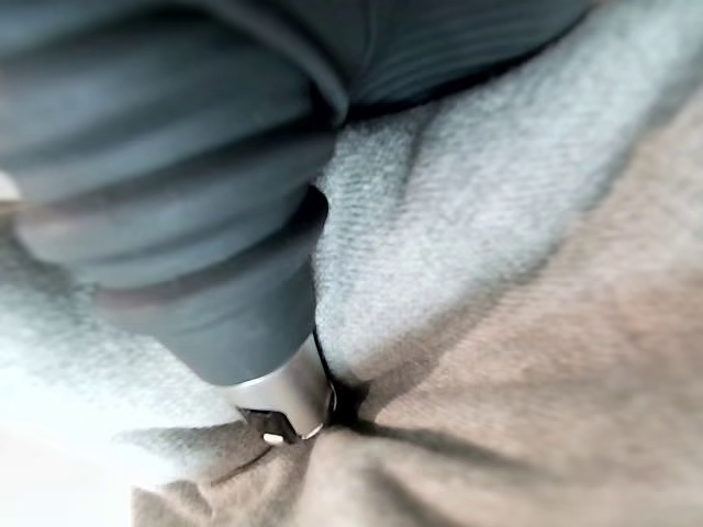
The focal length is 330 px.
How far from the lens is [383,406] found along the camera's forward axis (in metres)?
0.084

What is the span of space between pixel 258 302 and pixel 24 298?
0.057m

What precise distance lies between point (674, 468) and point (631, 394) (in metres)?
0.032

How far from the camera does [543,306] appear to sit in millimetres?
72

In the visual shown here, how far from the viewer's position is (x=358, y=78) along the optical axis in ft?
0.198

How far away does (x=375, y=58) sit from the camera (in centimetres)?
6.0

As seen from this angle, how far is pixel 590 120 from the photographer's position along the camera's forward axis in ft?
0.297

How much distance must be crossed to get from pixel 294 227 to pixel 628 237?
63 mm

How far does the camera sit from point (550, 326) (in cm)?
7.0

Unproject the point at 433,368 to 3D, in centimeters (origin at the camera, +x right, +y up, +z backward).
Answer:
(2.1, -2.1, -7.8)

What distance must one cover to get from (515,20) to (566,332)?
65mm

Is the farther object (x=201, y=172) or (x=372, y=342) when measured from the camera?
(x=372, y=342)

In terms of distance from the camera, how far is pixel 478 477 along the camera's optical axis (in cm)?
7.0

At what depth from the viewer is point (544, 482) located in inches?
2.46

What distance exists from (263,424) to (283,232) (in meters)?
0.053

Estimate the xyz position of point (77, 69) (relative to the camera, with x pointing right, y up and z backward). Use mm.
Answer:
(-29, 23, -36)

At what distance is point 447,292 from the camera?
7.7cm

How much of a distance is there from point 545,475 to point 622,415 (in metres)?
0.018

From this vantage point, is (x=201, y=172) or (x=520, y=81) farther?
(x=520, y=81)

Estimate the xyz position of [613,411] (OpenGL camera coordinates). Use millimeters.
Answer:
(48, -24, -59)
